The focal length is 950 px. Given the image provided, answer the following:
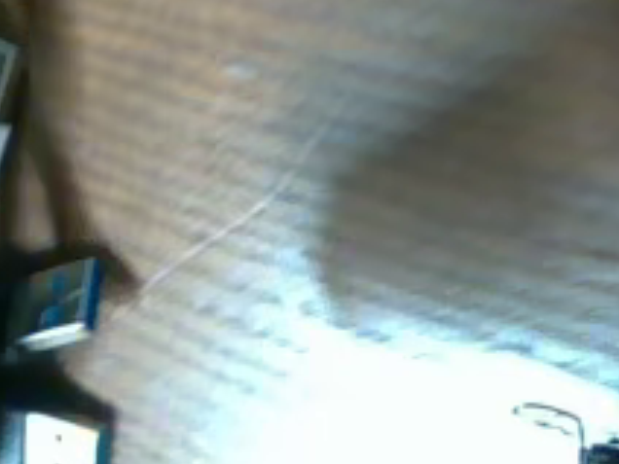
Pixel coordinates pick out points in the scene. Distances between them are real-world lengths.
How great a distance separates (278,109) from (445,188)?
0.024 meters

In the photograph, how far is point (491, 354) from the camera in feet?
0.385

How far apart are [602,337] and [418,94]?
0.115 feet

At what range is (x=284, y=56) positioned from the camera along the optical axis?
0.122 m

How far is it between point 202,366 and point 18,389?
0.130 feet

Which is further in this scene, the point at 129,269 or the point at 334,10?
the point at 129,269

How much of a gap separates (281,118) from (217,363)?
3.8 cm

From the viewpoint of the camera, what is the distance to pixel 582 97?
106 millimetres

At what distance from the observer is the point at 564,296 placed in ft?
0.366

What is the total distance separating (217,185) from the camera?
131 millimetres

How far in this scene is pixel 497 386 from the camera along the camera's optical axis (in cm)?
11.8

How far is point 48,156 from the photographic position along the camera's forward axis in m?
0.144

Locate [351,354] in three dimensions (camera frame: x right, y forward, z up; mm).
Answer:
(5, 127, -16)

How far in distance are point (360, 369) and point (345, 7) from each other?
0.047 meters

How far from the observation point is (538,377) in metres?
0.115

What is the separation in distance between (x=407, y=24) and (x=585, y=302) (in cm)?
3.8

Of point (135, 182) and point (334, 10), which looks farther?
point (135, 182)

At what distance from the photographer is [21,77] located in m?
0.144

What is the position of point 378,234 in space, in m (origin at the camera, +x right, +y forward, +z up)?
(0.009, 0.121, 0.000)

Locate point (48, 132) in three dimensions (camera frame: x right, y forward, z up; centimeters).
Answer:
(-4.0, 14.3, 1.5)
